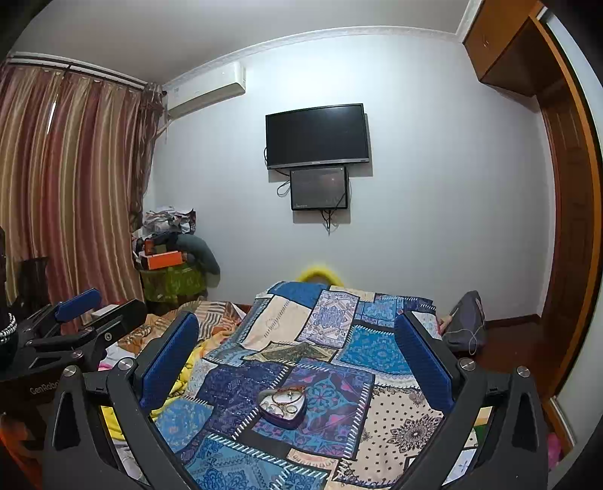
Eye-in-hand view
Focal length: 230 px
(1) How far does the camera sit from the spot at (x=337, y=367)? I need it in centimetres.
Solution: 53.2 centimetres
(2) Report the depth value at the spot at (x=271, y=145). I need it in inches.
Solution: 62.7 inches
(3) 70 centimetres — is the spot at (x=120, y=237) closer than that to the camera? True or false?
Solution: false
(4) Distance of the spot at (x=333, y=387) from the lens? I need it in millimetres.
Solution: 449 millimetres
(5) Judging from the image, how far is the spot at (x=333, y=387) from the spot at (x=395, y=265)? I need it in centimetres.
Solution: 128.9 centimetres
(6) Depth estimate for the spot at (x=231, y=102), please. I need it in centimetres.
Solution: 170.3 centimetres
